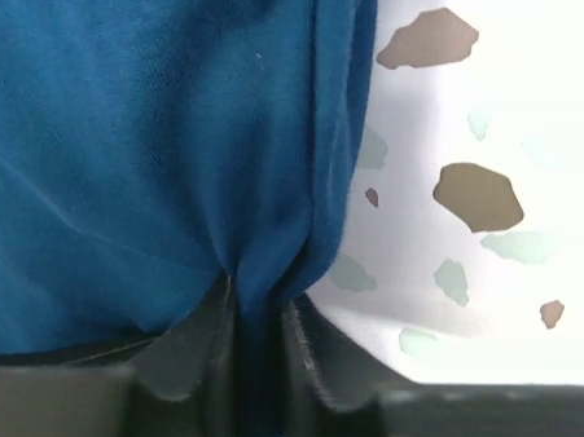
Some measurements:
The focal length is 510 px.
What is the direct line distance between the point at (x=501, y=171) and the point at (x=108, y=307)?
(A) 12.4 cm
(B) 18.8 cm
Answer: A
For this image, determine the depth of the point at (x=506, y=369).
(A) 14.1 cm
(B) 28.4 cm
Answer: A
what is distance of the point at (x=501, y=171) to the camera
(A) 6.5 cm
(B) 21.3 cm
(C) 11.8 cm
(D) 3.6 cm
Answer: C
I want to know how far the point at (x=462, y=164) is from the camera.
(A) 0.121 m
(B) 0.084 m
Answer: A
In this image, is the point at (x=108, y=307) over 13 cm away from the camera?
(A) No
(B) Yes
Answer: B
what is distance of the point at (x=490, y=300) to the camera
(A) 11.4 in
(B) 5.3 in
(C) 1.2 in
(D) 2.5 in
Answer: B
